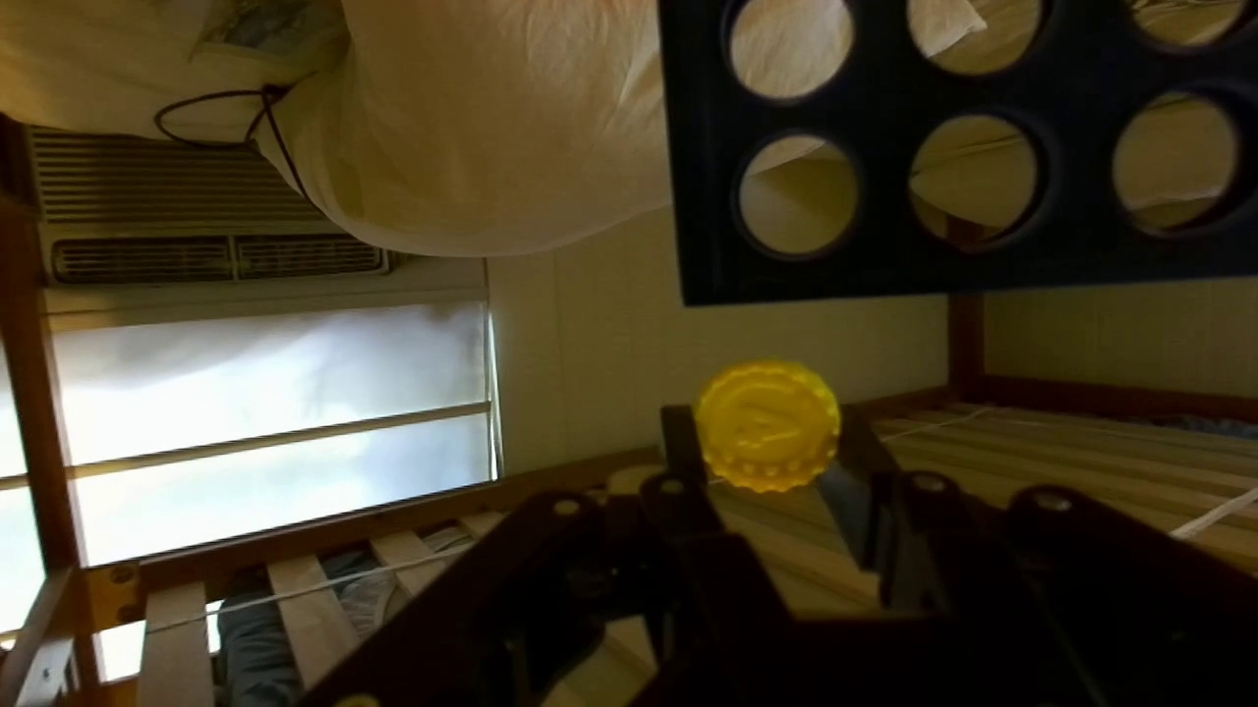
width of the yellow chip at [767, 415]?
approximately 30 mm
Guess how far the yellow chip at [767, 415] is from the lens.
approximately 156 mm
